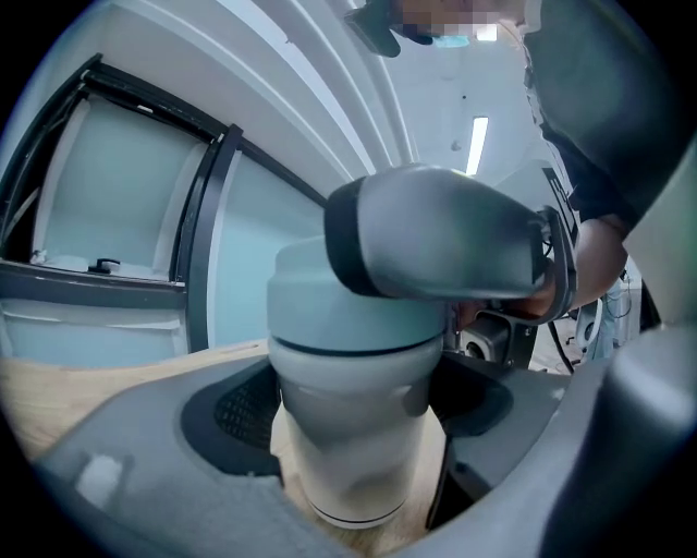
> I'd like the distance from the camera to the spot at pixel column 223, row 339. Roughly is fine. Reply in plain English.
That's 676 millimetres.
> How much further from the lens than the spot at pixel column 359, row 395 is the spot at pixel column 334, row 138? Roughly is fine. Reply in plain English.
My estimate is 953 millimetres.
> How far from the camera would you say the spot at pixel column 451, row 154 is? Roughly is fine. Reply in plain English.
That's 2156 millimetres.
